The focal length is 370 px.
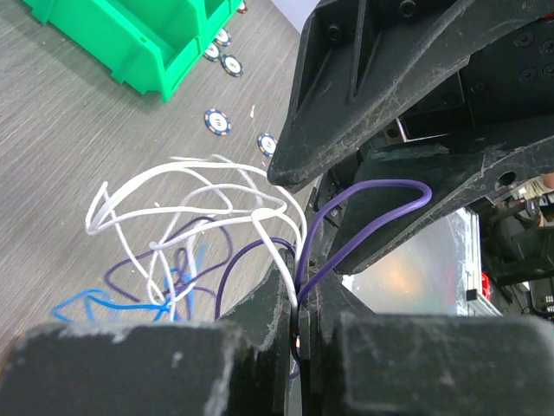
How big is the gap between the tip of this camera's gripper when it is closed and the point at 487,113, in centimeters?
10.2

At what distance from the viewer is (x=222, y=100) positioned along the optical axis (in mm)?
558

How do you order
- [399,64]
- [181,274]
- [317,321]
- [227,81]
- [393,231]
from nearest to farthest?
[317,321] → [399,64] → [393,231] → [181,274] → [227,81]

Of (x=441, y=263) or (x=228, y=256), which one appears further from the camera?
(x=441, y=263)

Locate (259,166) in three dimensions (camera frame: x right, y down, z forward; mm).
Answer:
(-25, -61, 561)

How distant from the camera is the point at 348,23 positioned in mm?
144

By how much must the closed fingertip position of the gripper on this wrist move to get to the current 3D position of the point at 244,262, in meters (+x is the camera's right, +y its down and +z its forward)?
(-0.051, 0.051, 0.337)

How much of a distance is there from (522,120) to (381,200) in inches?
2.72

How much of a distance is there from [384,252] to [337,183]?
0.50 meters

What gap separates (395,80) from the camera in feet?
0.37

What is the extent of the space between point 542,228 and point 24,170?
2764 millimetres

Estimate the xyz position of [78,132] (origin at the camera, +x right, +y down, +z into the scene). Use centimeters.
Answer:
(-20.7, -7.9, 40.8)

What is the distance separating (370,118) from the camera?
11.3 centimetres

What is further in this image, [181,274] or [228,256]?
[228,256]

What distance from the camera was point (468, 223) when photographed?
39.78 inches

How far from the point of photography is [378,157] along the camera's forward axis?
17.6 centimetres

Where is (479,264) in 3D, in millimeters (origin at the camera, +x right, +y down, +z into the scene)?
(548, 154, 968)

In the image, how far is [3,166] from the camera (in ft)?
1.16

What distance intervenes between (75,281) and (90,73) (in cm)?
23.5

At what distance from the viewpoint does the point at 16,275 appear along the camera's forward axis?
1.091ft

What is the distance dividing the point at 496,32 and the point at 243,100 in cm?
50.4

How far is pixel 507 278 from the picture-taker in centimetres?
241.1

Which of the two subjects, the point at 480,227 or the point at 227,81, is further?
the point at 480,227

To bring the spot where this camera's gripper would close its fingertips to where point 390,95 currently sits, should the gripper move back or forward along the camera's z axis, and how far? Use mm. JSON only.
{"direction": "back", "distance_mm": 36}

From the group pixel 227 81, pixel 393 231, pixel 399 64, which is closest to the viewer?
pixel 399 64

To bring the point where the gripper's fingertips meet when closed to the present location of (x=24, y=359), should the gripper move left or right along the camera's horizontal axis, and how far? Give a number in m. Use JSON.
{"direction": "left", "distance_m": 0.031}

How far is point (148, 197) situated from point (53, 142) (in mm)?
104
